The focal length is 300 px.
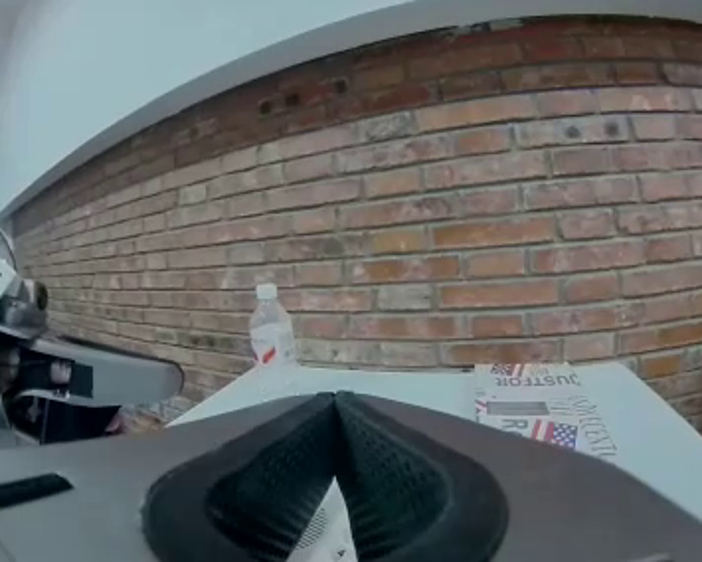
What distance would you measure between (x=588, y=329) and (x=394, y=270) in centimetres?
40.6

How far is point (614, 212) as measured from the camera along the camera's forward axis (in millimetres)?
453

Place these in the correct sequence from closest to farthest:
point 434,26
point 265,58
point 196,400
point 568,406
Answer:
1. point 568,406
2. point 434,26
3. point 265,58
4. point 196,400

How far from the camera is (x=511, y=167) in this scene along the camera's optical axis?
50.0 cm

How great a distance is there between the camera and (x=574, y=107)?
1.441 ft

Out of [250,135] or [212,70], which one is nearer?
[212,70]

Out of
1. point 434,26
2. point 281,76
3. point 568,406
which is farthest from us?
point 281,76

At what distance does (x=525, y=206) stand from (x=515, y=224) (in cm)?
3.8

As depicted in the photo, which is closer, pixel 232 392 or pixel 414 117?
pixel 414 117

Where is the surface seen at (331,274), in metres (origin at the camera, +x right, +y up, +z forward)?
(-0.043, 0.015, 0.646)

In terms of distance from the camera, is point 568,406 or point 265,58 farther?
point 265,58

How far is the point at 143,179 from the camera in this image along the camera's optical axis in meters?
0.797

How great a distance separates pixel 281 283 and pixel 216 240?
0.734 feet

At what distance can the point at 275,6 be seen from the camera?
43.4 centimetres

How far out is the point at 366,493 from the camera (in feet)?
0.297

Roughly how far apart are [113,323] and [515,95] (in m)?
1.421

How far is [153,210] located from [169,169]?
0.144 metres

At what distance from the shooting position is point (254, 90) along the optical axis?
0.630 meters

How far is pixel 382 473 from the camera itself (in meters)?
0.084

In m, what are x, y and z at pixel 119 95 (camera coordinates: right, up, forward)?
(-0.639, 0.496, 0.594)

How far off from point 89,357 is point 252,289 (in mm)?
595

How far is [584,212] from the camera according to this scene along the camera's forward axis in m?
0.473

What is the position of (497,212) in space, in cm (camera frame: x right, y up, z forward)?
(27.7, 12.4, 52.3)
